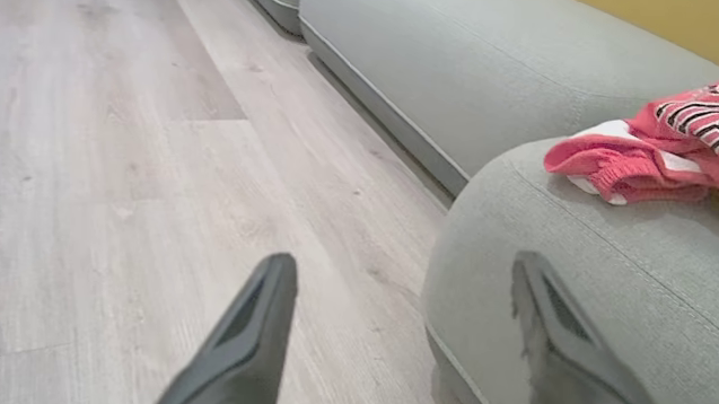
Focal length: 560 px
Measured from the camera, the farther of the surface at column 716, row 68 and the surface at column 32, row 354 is the surface at column 716, row 68.
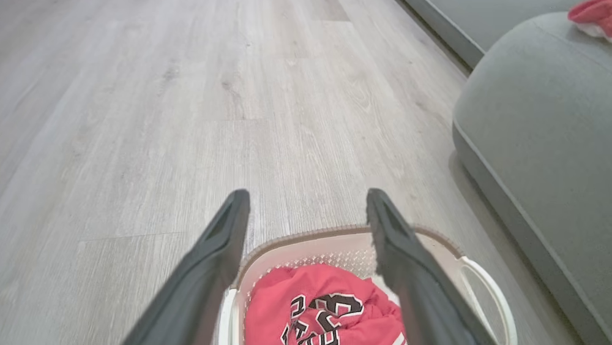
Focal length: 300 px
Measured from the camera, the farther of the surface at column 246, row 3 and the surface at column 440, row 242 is the surface at column 246, row 3.
